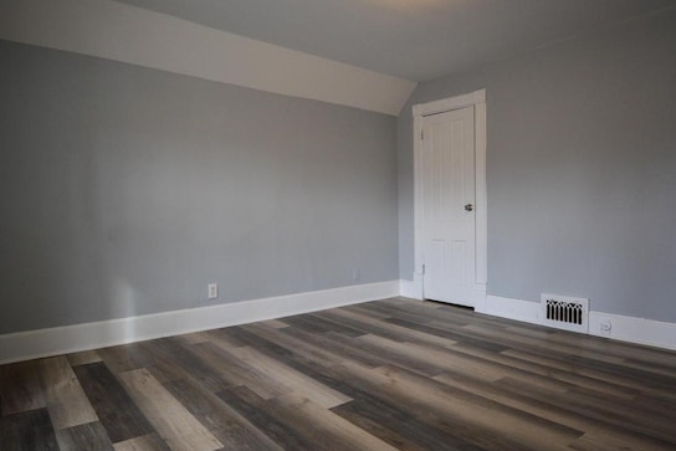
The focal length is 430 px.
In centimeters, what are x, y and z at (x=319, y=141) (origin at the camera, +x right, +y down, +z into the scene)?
(-19, -89, 452)

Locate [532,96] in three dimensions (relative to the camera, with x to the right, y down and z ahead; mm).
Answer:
(1744, -1158, 3807)

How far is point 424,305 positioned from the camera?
15.2ft

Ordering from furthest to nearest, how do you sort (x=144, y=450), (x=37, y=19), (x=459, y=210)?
(x=459, y=210) > (x=37, y=19) > (x=144, y=450)

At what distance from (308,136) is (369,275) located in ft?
5.60

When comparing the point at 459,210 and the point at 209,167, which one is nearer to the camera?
the point at 209,167

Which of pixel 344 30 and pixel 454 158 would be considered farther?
pixel 454 158

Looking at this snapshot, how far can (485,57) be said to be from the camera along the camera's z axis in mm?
3971

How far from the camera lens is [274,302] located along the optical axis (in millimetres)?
4162

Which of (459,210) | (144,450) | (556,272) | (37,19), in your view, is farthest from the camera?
(459,210)

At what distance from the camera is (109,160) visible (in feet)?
10.9

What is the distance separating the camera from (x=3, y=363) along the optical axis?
2.92 meters

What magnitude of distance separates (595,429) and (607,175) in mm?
2152

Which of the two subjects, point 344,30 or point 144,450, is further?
point 344,30

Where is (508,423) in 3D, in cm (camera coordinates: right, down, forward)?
(81, 93, 201)

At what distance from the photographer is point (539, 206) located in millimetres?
3794

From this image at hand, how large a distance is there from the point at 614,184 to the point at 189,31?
11.5 feet

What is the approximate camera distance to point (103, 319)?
10.8 feet

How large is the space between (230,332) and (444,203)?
2.55 m

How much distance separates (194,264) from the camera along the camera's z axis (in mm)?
3710

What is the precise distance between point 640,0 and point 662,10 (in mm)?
311

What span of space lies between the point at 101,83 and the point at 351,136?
245 cm

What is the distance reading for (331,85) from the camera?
172 inches
